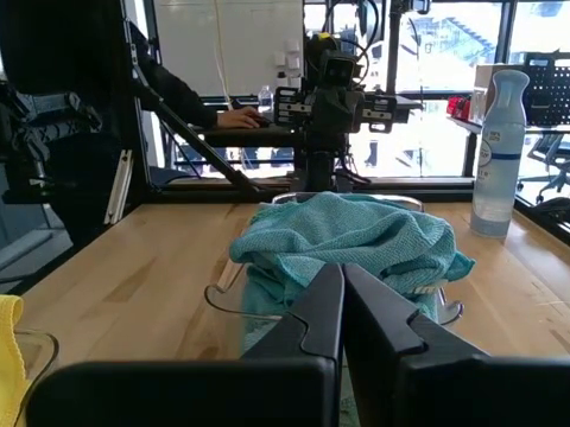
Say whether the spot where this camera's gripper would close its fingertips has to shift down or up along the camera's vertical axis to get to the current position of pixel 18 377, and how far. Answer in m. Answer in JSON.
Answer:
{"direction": "down", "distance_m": 0.061}

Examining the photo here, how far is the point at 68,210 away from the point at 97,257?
0.347m

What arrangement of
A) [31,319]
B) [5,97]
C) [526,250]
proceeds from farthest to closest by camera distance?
1. [5,97]
2. [526,250]
3. [31,319]

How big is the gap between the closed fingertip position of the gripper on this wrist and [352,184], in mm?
722

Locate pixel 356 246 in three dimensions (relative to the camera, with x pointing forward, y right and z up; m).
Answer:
(0.289, 0.055, -0.025)

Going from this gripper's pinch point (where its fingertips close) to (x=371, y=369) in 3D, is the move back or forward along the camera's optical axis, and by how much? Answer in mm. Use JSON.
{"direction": "back", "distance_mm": 34}

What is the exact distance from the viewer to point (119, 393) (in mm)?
36

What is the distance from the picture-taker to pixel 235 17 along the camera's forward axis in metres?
3.421

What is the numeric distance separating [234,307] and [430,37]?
402.4cm

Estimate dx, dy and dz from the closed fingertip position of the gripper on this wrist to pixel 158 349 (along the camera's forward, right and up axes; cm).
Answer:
(26.1, -13.6, -10.9)

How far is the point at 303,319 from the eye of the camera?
71 mm

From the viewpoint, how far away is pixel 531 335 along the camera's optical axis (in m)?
0.363

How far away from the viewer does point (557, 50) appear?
225.8 cm

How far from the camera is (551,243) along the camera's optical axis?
0.557m

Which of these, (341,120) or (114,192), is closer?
(341,120)

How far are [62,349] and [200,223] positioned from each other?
33.4cm

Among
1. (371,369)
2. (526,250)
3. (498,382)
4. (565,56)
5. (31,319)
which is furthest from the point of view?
(565,56)

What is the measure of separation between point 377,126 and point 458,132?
10.487 feet

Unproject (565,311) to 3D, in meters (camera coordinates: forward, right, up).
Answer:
(0.396, 0.303, -0.106)

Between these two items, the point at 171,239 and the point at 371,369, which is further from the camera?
the point at 171,239

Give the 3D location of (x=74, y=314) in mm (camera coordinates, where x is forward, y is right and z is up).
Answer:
(430, -228, -110)

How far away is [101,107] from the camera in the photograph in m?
0.869

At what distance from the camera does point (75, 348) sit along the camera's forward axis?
1.231ft

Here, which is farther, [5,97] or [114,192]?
[5,97]

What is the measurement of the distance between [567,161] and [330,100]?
3568 millimetres

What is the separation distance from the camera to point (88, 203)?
0.824 meters

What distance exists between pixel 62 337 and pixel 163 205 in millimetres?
415
